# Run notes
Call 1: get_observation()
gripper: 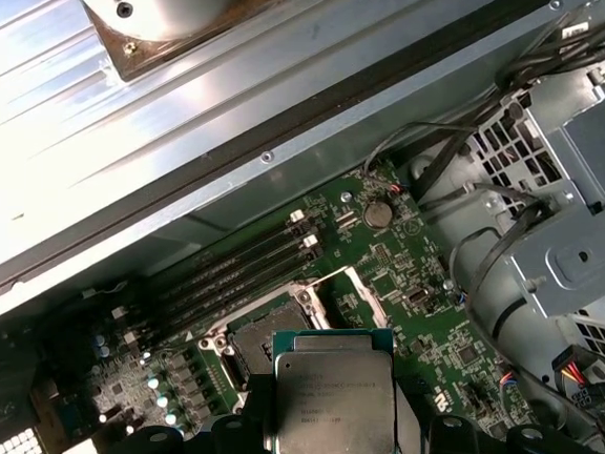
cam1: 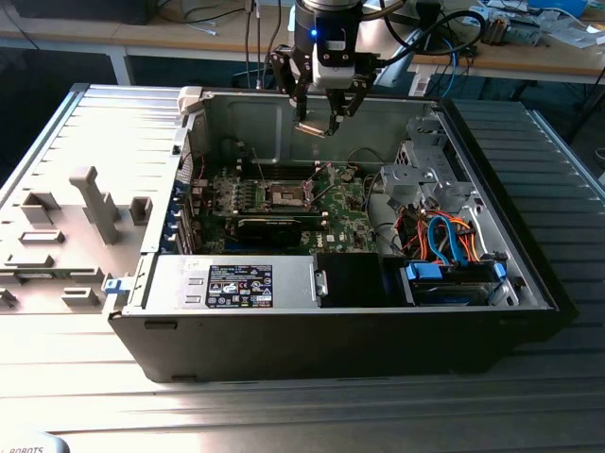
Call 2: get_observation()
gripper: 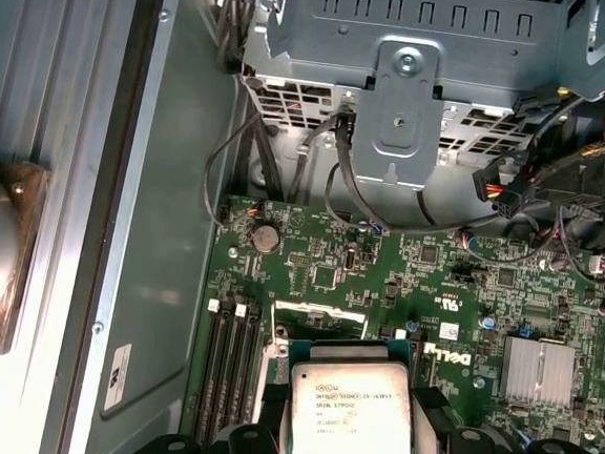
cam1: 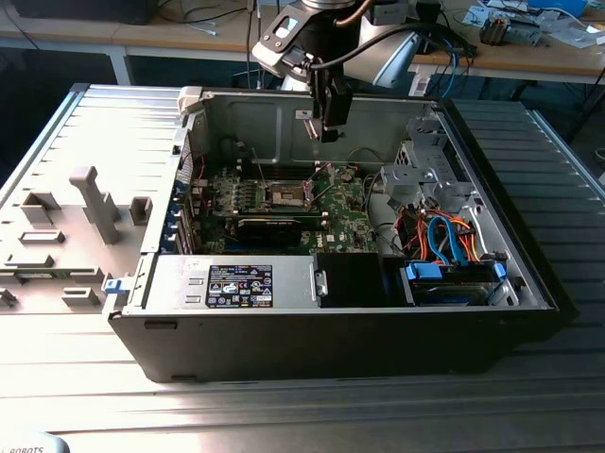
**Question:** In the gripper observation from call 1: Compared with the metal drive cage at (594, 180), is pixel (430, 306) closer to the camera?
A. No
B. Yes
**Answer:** A

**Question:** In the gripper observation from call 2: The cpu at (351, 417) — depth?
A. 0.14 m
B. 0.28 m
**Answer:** A

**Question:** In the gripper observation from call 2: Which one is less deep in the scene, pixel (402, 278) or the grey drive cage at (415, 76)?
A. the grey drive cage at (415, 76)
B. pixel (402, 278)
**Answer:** A

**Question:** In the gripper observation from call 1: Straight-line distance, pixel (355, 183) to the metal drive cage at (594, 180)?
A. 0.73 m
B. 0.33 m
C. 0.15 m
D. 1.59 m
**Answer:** C

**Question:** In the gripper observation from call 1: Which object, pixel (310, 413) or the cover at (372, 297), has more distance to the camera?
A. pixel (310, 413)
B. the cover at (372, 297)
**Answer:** B

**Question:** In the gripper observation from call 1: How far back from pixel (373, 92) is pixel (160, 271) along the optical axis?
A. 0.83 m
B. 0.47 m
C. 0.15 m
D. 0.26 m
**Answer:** C

